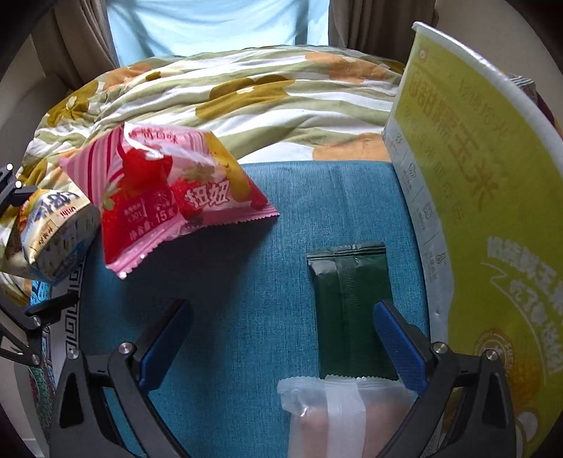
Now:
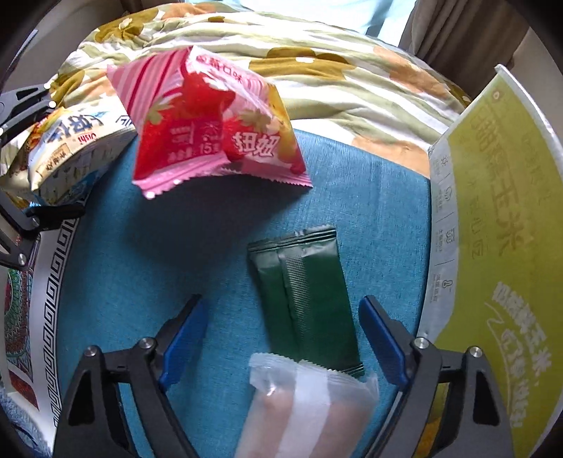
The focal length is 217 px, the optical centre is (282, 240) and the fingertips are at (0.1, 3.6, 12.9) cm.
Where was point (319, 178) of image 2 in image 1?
[283, 203]
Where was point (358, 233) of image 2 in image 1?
[337, 243]
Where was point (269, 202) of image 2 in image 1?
[243, 242]
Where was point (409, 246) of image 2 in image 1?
[391, 235]
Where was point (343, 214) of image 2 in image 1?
[316, 230]
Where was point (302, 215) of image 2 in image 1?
[277, 245]
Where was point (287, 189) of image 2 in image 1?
[256, 225]
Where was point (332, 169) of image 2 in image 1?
[293, 191]
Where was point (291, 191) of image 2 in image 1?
[261, 225]
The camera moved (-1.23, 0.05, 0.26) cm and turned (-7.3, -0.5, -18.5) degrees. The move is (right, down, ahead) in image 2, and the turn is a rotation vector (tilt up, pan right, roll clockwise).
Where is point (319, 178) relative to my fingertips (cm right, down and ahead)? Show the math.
Same point in image 1: (283, 203)
Lens distortion: small
Corrected for the turn = (283, 203) rotated by (7.3, 0.5, 18.5) degrees = (301, 177)
Disparity in x = 301 - 319 = -18 px
Pixels from centre = 301 - 282 = 19 px
Depth = (focal length × move right - pixels from centre × move ahead) / disparity = (217 × (-1.23) - 19 × 0.26) / (-18) = (-266.91 - 4.94) / (-18) = -271.85 / (-18) = 15.1 cm
Right of the camera ≈ 2.6 cm
Down from the camera ≈ -4.5 cm
From the fingertips = (right, down, depth) - fingertips = (2.6, -4.5, 15.1) - (0.1, 3.6, 12.9) = (2.5, -8.1, 2.2) cm
Between the fingers? no
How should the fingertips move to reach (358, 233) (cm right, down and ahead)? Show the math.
Same point in image 1: (337, 243)
Lens distortion: too large to triangulate
Depth ≈ 13.5 cm
Right of the camera ≈ 4.9 cm
Down from the camera ≈ -0.4 cm
From the fingertips = (right, down, depth) - fingertips = (4.9, -0.4, 13.5) - (0.1, 3.6, 12.9) = (4.8, -4.0, 0.6) cm
Between the fingers? no
